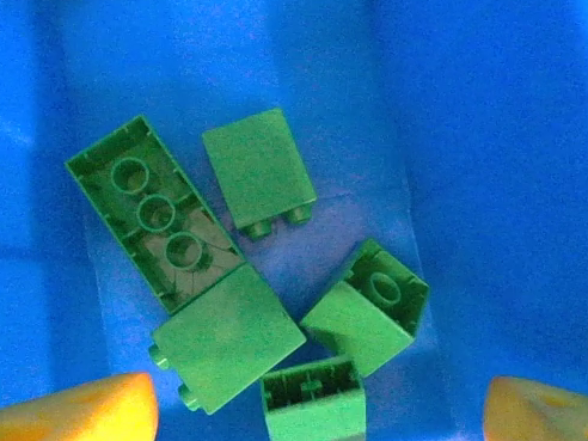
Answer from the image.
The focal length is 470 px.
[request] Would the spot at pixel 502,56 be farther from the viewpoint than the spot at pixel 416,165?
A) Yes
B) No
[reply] B
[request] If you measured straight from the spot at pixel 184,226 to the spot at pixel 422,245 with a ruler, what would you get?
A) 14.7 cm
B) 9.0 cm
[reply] B
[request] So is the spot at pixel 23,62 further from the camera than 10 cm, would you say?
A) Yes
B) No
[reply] A
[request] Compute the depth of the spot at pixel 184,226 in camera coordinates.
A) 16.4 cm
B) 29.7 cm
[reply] A
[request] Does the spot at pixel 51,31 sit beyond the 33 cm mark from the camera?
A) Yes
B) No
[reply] B
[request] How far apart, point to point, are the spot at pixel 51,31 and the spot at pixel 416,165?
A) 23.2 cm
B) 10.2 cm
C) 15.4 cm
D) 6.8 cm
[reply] C
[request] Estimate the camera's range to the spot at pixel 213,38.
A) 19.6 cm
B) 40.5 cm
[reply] A
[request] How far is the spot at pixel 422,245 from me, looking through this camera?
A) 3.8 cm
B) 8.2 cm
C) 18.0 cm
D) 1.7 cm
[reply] C
